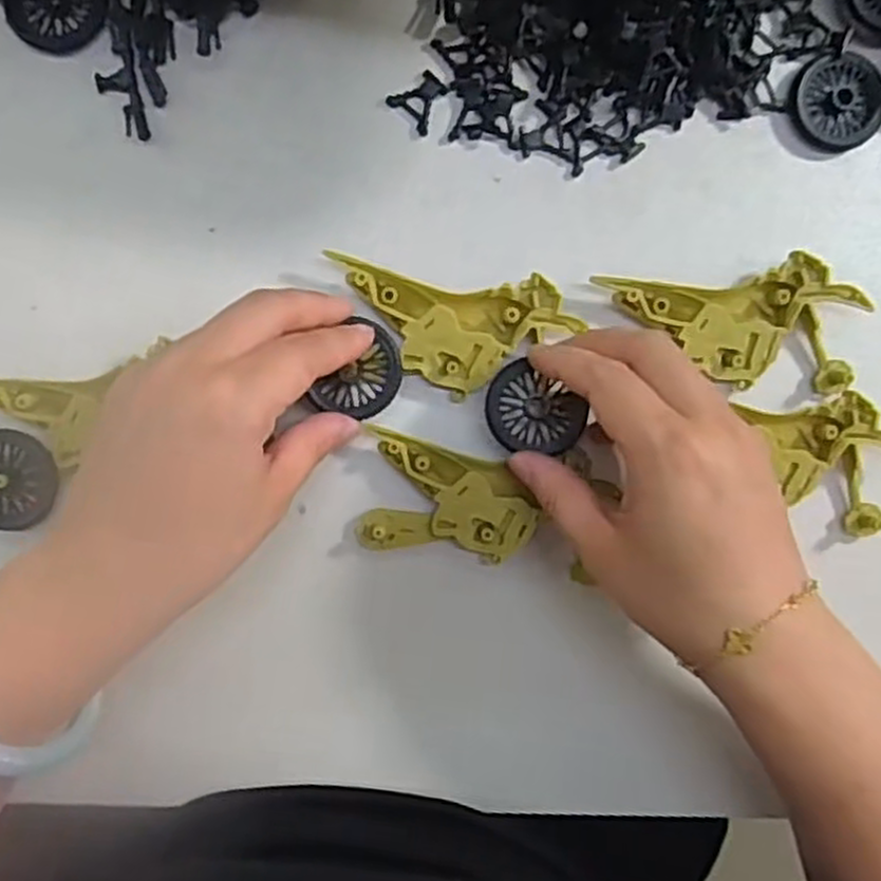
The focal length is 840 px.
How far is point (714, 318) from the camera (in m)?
0.321
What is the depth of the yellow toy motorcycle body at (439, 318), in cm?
32.1
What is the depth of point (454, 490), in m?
0.320
